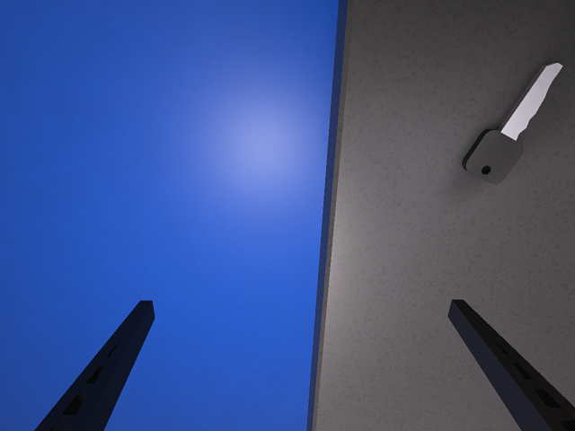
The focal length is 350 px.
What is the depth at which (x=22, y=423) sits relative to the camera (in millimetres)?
1052

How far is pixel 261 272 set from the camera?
2.865ft

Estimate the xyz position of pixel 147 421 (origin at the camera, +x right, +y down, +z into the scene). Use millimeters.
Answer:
(-419, 618, 1056)

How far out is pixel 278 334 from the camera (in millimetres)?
944

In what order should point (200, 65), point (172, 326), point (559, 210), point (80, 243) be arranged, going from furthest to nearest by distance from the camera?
point (172, 326)
point (80, 243)
point (200, 65)
point (559, 210)

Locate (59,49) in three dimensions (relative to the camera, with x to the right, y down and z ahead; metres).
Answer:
(-0.442, -0.322, 0.685)

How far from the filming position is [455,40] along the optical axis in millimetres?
137

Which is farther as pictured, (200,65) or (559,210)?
(200,65)

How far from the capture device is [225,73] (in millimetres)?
704

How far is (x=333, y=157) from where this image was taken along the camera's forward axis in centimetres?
15.8

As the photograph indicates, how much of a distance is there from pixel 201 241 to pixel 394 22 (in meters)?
0.759

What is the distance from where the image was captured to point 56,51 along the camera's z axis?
0.686 meters

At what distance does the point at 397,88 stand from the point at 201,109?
0.649 m

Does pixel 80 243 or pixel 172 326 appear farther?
pixel 172 326

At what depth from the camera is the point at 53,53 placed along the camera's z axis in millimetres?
687

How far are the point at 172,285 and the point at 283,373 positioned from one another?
15.87 inches

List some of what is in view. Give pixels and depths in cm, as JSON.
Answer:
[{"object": "key", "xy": [503, 140], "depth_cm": 14.7}]

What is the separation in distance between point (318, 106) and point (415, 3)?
61.6 cm
